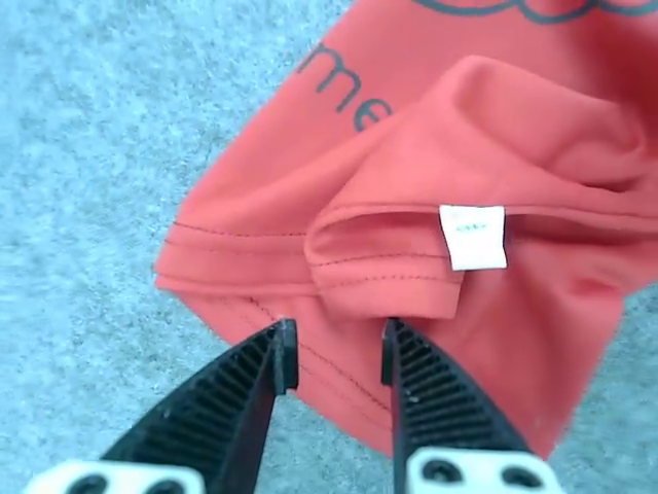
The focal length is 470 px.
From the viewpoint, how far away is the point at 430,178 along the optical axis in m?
0.13

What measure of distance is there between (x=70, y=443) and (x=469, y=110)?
0.597 feet

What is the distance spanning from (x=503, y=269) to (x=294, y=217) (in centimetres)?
6.7

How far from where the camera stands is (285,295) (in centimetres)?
15.8

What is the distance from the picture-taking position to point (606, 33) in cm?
13.1

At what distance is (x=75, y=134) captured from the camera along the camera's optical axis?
156mm

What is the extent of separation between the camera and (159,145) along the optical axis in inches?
6.11

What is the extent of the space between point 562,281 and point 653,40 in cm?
6.9

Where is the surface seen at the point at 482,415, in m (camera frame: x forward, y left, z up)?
(0.090, -0.031, -0.033)

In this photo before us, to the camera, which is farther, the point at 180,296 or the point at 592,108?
the point at 180,296

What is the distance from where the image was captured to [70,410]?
175 millimetres

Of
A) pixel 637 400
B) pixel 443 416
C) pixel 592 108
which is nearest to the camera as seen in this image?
pixel 443 416

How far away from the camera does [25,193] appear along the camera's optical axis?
0.530 feet

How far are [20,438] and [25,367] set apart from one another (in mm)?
30

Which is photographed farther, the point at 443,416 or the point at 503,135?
the point at 503,135

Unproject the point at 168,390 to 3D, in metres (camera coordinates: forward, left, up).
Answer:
(0.171, 0.054, -0.054)

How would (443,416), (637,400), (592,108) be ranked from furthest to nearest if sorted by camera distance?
(637,400), (592,108), (443,416)

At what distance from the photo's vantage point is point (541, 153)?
0.13m

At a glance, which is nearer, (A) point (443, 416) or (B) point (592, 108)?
(A) point (443, 416)

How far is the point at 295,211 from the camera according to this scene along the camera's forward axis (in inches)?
5.69

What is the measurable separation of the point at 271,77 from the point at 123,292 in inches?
3.54

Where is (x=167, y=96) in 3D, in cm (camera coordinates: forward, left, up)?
(15.2, 4.9, 4.7)

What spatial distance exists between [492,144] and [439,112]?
0.02 m
